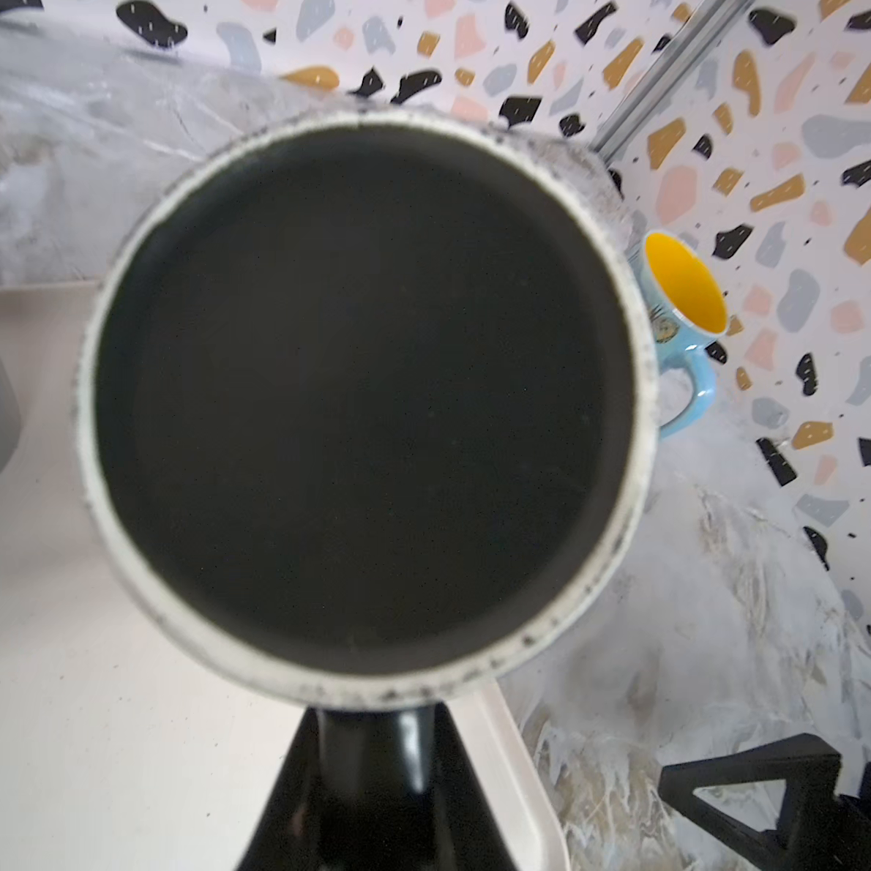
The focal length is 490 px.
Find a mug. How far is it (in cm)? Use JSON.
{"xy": [683, 326], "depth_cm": 31.9}
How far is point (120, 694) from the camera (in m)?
0.210
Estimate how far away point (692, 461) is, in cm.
46.7
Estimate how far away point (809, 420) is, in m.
0.549
